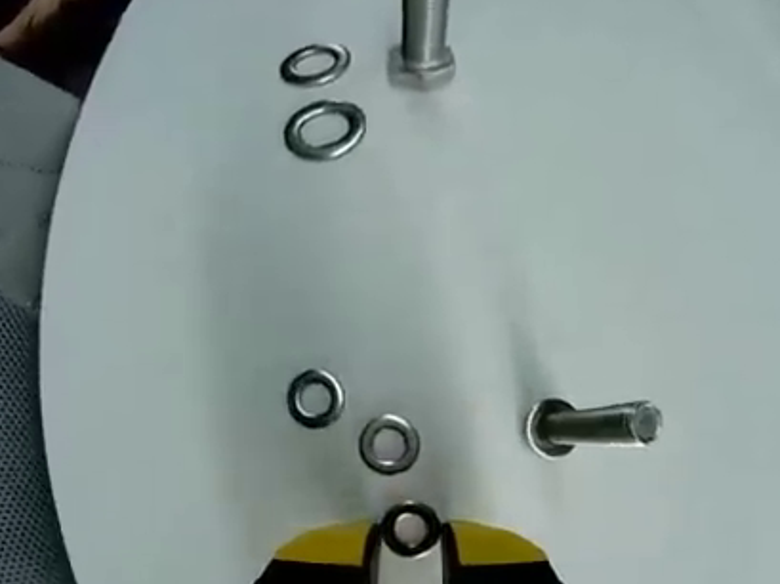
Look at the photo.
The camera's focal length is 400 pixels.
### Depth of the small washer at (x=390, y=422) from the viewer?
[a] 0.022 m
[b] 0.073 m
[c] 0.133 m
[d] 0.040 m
[c]

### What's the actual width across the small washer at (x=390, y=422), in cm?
2.0 cm.

